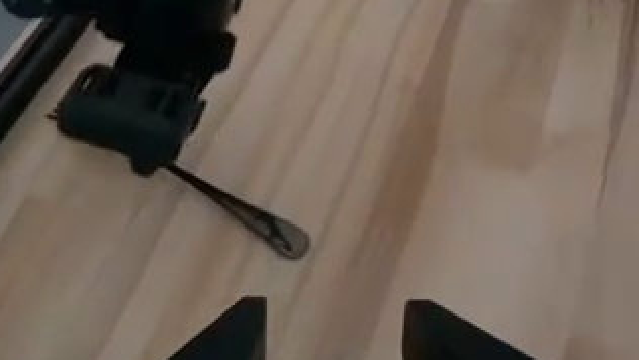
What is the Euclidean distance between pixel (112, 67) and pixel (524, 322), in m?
0.275 meters.
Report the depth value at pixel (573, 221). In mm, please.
436 millimeters.
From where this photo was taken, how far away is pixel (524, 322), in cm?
39.4 centimeters.
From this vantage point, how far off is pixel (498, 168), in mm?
453 millimeters.
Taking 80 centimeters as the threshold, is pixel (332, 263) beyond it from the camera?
No.
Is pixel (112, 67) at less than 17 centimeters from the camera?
No.
